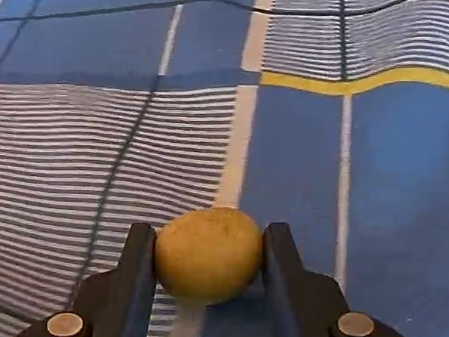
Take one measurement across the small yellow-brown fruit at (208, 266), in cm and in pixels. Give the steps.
True size ≈ 2.4 cm
Endpoints: (208, 208), (208, 304)
Size in the image = 304 − 208 = 96 px
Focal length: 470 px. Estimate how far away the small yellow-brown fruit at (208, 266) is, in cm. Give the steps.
Depth = focal length × true size / size in the image = 470 × 2.4 / 96 = 11.8 cm
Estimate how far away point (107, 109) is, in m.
0.191
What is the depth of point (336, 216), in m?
0.137
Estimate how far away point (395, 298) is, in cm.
11.5
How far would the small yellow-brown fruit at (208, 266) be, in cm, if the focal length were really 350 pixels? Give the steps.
Depth = focal length × true size / size in the image = 350 × 2.4 / 96 = 8.8 cm
